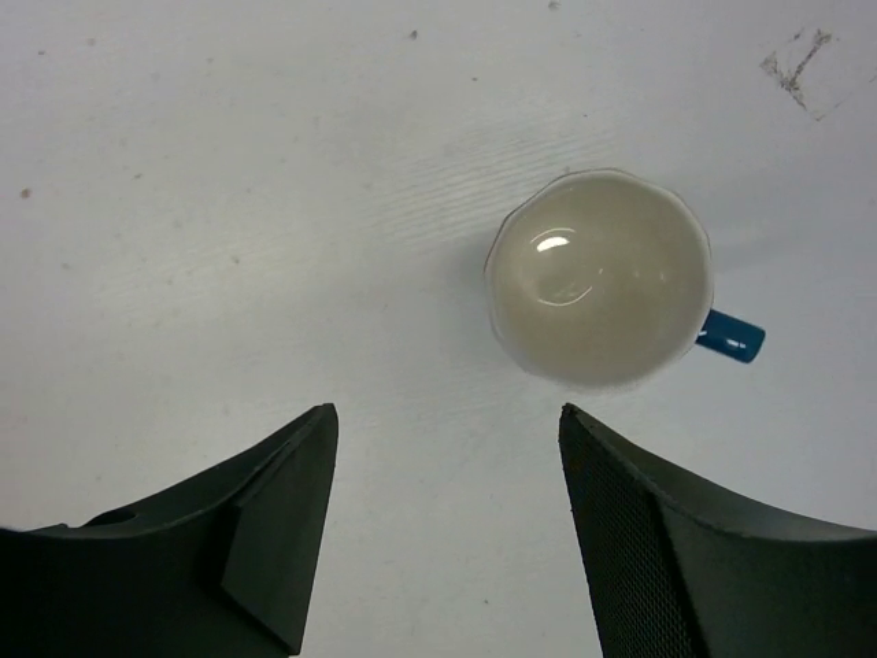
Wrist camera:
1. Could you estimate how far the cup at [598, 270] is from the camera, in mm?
303
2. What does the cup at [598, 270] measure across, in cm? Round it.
8
